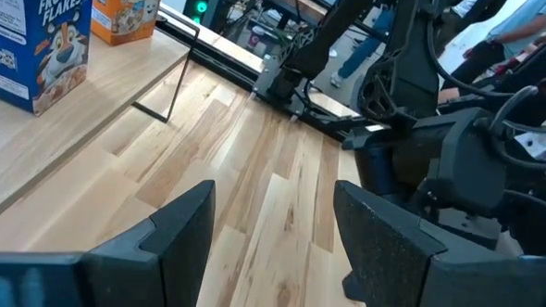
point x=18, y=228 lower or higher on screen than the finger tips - Lower.
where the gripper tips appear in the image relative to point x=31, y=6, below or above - Below.
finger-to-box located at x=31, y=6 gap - 200 mm.
